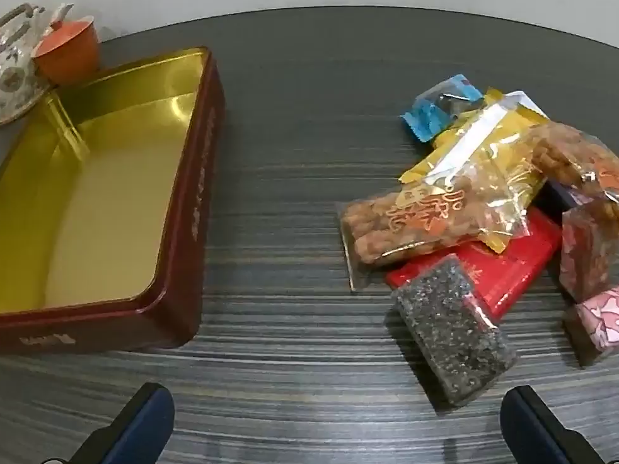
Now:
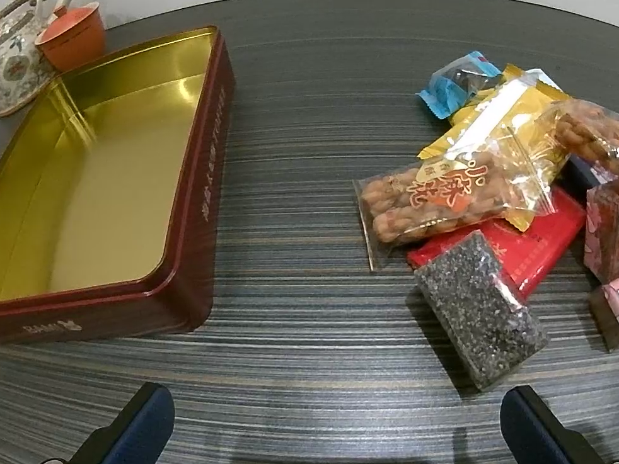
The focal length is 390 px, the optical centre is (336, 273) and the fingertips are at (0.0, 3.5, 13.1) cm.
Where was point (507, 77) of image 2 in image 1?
[488, 101]
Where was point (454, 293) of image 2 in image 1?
[429, 313]
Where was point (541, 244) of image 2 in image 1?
[517, 265]
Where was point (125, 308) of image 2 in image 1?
[118, 324]
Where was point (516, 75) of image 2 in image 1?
[497, 99]
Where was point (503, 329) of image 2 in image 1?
[475, 348]
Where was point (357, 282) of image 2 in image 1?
[338, 301]
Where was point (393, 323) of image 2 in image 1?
[371, 341]
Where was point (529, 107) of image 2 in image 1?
[508, 131]
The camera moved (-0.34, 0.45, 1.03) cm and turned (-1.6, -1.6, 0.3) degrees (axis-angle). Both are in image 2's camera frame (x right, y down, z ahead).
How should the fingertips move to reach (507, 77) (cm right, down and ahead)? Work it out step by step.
Same point in image 1: (488, 101)
Lens distortion: too large to triangulate
Estimated depth ≈ 20.2 cm
Right of the camera ≈ 10.5 cm
Down from the camera ≈ -12.2 cm
From the fingertips = (right, down, depth) − fingertips = (10.5, -12.2, 20.2) − (0.0, 3.5, 13.1) = (10.5, -15.7, 7.1) cm
Between the fingers? no
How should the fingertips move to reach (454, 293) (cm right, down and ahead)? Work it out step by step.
Same point in image 1: (429, 313)
Lens distortion: too large to triangulate
Estimated depth ≈ 15.7 cm
Right of the camera = (x − centre x) × depth ÷ focal length = (454 − 336) × 15.7 ÷ 390 = 4.8 cm
Down from the camera = (y − centre y) × depth ÷ focal length = (293 − 273) × 15.7 ÷ 390 = 0.8 cm
From the fingertips = (right, down, depth) − fingertips = (4.8, 0.8, 15.7) − (0.0, 3.5, 13.1) = (4.8, -2.7, 2.6) cm
Between the fingers? no
